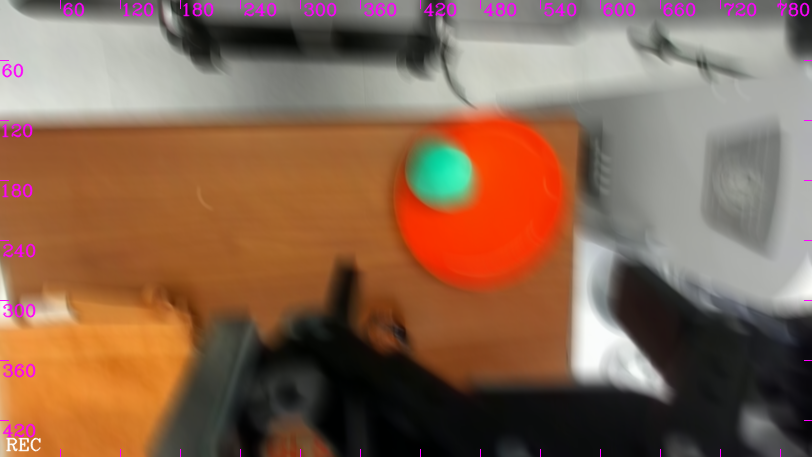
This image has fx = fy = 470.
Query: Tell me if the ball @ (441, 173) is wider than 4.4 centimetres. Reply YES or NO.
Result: YES
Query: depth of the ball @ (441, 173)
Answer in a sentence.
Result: Its depth is about 44.4 centimetres.
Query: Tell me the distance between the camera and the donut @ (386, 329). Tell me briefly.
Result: Roughly 51.0 centimetres from the viewpoint.
